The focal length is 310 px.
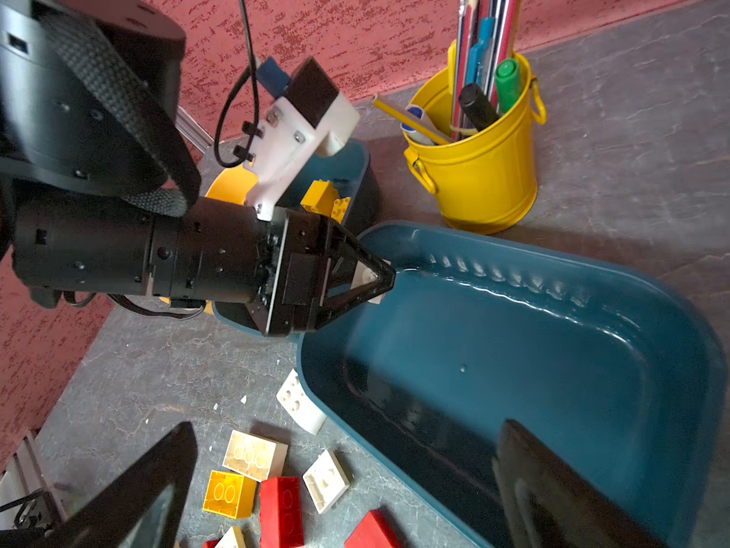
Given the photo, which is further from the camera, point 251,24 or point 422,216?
point 251,24

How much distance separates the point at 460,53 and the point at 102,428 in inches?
26.51

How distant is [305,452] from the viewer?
0.985ft

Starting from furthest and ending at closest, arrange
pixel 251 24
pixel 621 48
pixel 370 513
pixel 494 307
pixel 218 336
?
pixel 251 24 > pixel 218 336 > pixel 621 48 > pixel 494 307 > pixel 370 513

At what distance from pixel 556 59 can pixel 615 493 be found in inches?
15.72

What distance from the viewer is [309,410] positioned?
29.9 centimetres

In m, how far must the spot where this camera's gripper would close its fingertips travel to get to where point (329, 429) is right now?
0.23

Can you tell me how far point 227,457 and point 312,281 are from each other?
249 millimetres

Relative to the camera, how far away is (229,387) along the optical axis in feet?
1.26

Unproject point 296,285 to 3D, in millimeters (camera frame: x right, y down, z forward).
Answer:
(-38, 6, 166)

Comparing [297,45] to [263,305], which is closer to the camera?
[263,305]

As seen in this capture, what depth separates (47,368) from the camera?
0.60 m

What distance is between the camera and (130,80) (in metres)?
0.10

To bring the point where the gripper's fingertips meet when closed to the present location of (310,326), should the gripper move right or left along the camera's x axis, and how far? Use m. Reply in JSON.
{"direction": "left", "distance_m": 0.025}

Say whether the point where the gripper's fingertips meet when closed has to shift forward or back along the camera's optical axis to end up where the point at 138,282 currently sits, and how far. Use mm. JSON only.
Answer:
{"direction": "forward", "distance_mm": 44}

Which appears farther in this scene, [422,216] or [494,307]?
[422,216]

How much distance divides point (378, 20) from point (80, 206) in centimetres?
46.5

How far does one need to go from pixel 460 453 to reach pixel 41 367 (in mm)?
830

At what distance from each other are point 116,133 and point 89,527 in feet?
0.36

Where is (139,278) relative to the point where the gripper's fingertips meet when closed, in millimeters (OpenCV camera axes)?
(-100, -46, 44)

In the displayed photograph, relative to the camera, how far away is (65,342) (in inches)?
24.55

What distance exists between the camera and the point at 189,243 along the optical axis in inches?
5.83

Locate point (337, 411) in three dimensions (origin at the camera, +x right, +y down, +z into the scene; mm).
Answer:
(-22, 99, 239)

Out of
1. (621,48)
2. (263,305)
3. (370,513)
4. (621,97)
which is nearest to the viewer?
(263,305)

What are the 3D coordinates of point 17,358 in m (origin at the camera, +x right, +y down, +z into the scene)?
(-0.695, 0.158, 0.565)

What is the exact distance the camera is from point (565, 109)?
0.33m

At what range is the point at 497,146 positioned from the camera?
23.1 cm
